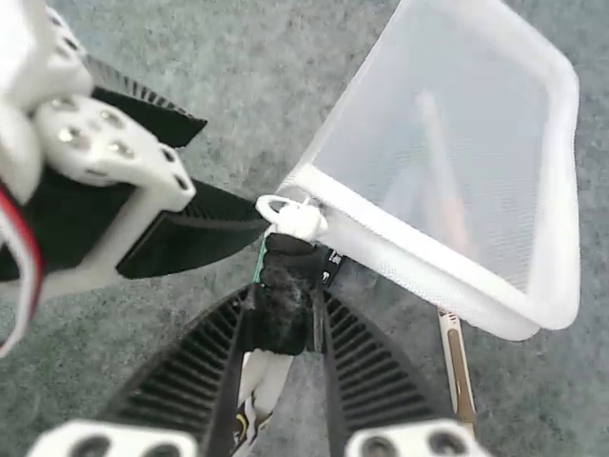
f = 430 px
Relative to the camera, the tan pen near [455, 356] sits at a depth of 230 mm.
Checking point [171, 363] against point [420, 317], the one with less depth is point [171, 363].
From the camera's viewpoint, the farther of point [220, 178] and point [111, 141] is point [220, 178].
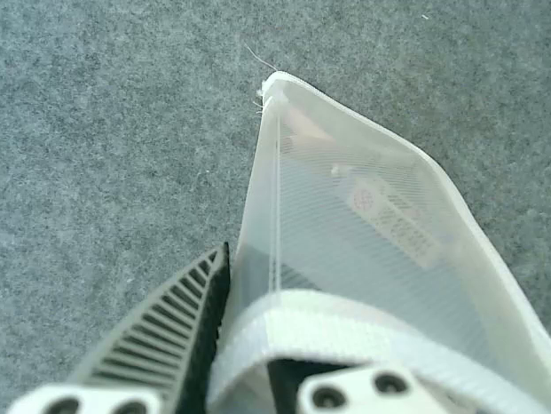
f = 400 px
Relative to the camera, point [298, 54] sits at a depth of 258 mm.
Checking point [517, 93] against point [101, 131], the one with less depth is point [101, 131].
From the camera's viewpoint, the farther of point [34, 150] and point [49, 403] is point [34, 150].
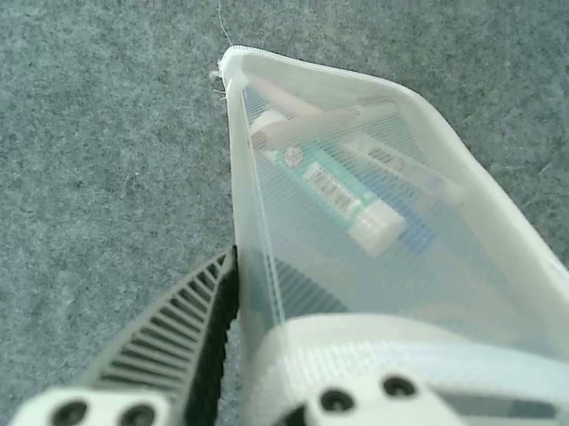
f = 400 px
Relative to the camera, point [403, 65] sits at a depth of 254 mm.
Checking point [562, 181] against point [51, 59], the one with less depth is point [51, 59].
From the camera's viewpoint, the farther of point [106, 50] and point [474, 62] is point [474, 62].
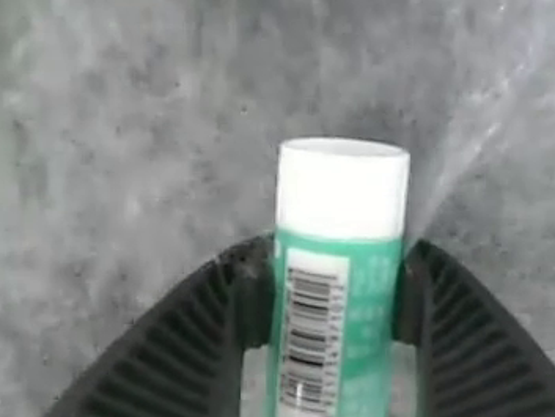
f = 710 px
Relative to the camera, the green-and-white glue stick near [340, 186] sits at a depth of 109 mm.
